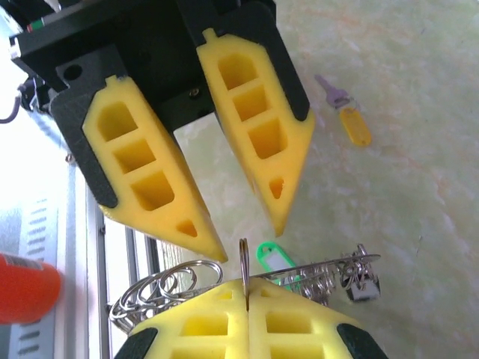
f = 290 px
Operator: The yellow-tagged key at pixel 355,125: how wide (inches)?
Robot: 0.9
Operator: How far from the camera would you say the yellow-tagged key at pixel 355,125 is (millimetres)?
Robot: 307
